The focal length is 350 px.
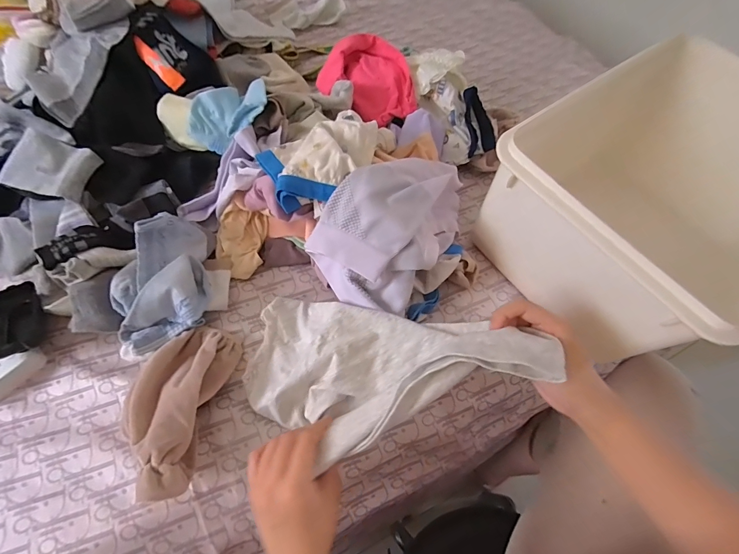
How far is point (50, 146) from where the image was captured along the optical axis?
0.479 m

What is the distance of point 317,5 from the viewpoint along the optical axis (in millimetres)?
766

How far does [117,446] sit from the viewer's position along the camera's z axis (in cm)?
37.8

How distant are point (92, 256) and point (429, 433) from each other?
1.432 feet

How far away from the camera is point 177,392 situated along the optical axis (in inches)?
13.85

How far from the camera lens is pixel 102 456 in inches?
14.76

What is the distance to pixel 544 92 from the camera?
26.60 inches

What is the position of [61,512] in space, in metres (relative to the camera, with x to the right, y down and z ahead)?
(-0.306, 0.235, 0.349)

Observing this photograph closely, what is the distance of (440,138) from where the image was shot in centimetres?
57.2

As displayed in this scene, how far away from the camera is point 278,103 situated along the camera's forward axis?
464 mm

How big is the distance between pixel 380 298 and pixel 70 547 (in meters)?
0.386

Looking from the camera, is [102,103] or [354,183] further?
[102,103]

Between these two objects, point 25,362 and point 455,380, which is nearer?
point 455,380

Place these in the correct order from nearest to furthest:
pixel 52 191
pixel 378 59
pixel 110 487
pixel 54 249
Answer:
pixel 110 487
pixel 54 249
pixel 52 191
pixel 378 59

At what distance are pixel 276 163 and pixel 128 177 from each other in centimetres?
23.8

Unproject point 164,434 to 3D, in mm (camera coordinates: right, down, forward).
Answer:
(-194, 150, 333)

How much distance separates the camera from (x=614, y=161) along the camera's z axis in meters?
0.646

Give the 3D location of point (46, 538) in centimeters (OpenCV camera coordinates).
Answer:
(-31.2, 25.2, 34.0)

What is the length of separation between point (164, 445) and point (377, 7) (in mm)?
937

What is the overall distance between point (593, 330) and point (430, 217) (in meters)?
0.230

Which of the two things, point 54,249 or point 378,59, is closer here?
point 54,249

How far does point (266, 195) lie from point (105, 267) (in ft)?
0.648

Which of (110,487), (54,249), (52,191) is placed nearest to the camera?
(110,487)
